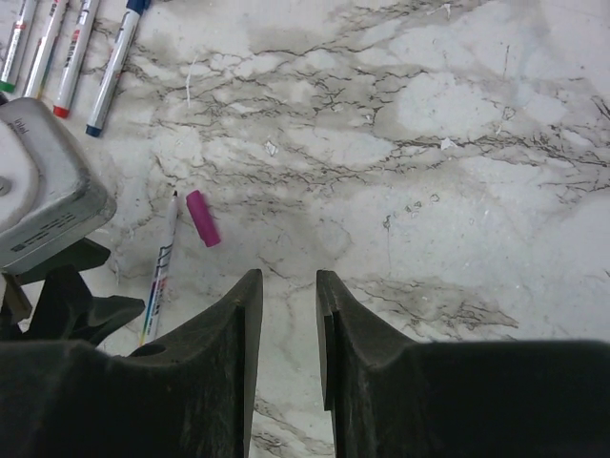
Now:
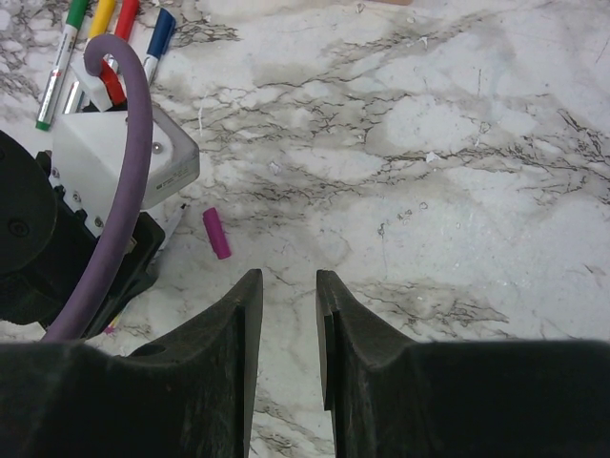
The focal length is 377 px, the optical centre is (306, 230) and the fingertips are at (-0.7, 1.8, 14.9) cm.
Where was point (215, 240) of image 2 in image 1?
[202, 226]
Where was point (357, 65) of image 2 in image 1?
[369, 33]
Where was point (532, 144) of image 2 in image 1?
[559, 135]
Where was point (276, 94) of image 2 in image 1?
[275, 64]
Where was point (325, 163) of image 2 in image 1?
[328, 145]
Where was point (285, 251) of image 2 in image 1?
[280, 241]
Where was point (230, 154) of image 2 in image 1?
[221, 129]
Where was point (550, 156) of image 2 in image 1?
[578, 150]
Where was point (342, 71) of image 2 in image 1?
[351, 39]
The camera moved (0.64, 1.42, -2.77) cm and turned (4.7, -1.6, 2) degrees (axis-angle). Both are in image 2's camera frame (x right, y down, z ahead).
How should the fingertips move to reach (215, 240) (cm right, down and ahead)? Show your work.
Same point in image 1: (202, 226)
Lens distortion: small
With the camera's turn undone = (202, 226) rotated by (-4.7, 1.6, -2) degrees = (213, 260)
Shift in y = 260 - 240 = 20 px
Pixels from centre = 260 - 230 = 30 px
Depth = (focal length · move down - pixels from centre · move ahead) / shift = (377 · 1.42 - 30 · (-2.77)) / 20 = (535.34 - (-83.1)) / 20 = 618.44 / 20 = 30.9 cm
Right of the camera = (x - centre x) · depth / focal length = (215 - 306) · 30.9 / 377 = -7.5 cm
Down from the camera = (y - centre y) · depth / focal length = (240 - 230) · 30.9 / 377 = 0.8 cm
From the fingertips = (right, down, depth) - fingertips = (-7.5, 0.8, 30.9) - (-0.7, 1.8, 14.9) = (-6.8, -1.0, 16.0) cm
Between the fingers? no
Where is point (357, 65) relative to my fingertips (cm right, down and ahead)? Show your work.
Same point in image 1: (369, 33)
Lens distortion: small
With the camera's turn undone = (369, 33) rotated by (-4.7, 1.6, -2) degrees = (371, 68)
Shift in x = 371 - 357 = 14 px
Pixels from centre = 371 - 306 = 65 px
Depth = (focal length · move right - pixels from centre · move ahead) / shift = (377 · 0.64 - 65 · (-2.77)) / 14 = (241.28 - (-180.05)) / 14 = 421.33 / 14 = 30.1 cm
Right of the camera = (x - centre x) · depth / focal length = (357 - 306) · 30.1 / 377 = 4.1 cm
Down from the camera = (y - centre y) · depth / focal length = (65 - 230) · 30.1 / 377 = -13.2 cm
From the fingertips = (right, down, depth) - fingertips = (4.1, -13.2, 30.1) - (-0.7, 1.8, 14.9) = (4.8, -15.0, 15.2) cm
Between the fingers? no
